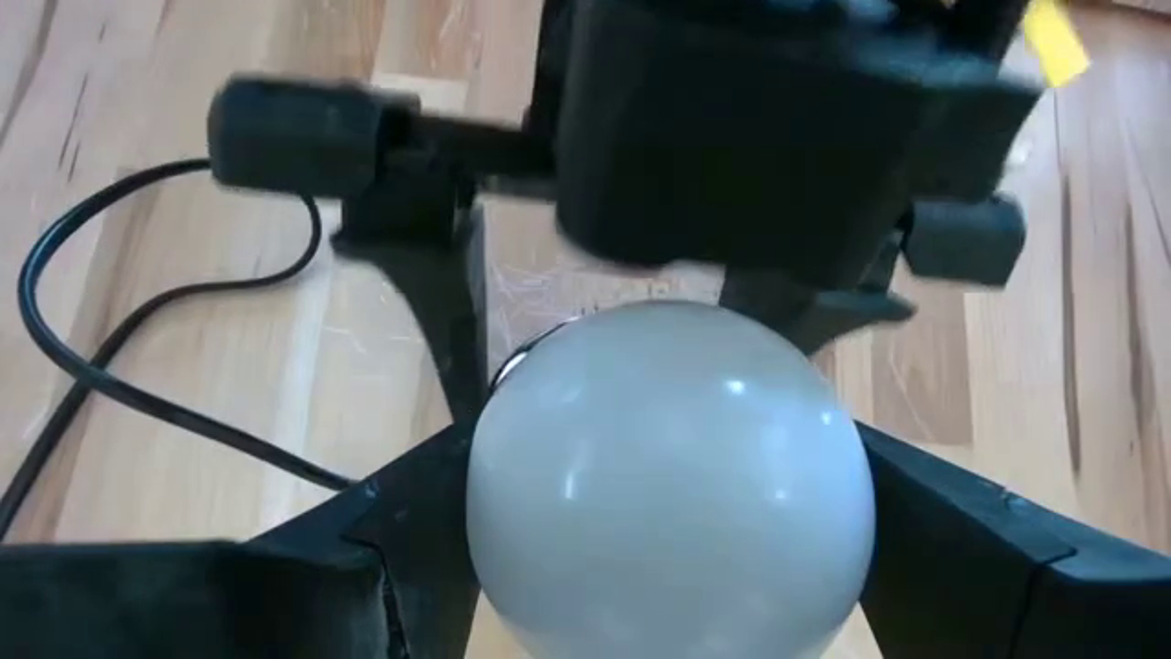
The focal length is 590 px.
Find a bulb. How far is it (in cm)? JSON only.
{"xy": [672, 493], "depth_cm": 7.0}
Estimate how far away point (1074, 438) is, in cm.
24.1
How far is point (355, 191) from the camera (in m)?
0.12
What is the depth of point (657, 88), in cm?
6.7
